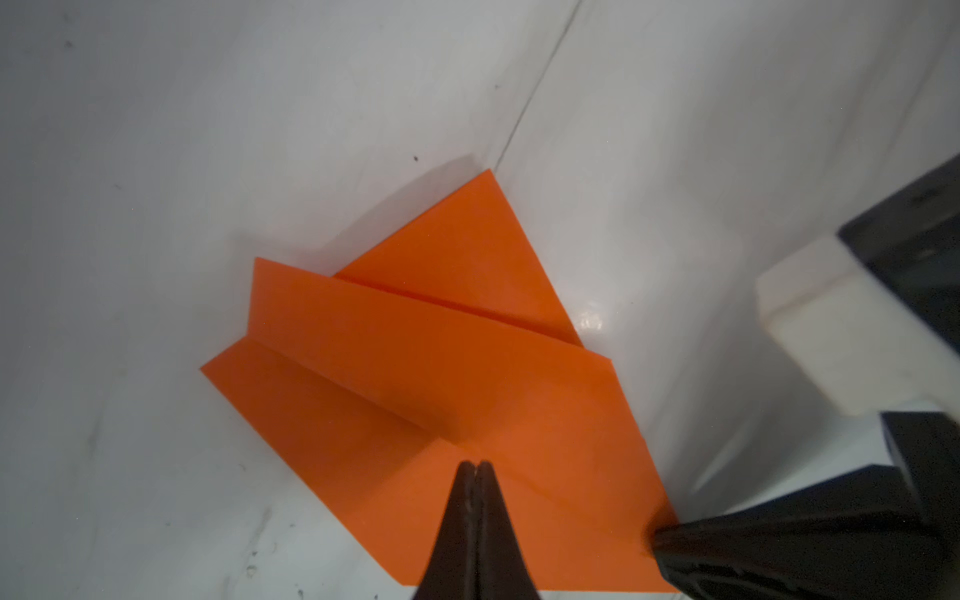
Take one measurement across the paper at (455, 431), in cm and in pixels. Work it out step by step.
Real span ≈ 9.9 cm
Endpoints: (332, 511), (586, 349)
Span in the image = √((586 − 332)² + (511 − 349)²) = 301 px
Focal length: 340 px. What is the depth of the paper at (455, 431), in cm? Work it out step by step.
Depth = focal length × real span / span in the image = 340 × 9.9 / 301 = 11.2 cm
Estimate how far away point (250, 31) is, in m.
0.08
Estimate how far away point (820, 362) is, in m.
0.07
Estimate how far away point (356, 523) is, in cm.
11.4
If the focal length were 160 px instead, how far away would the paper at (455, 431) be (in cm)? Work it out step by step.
Depth = focal length × real span / span in the image = 160 × 9.9 / 301 = 5.3 cm
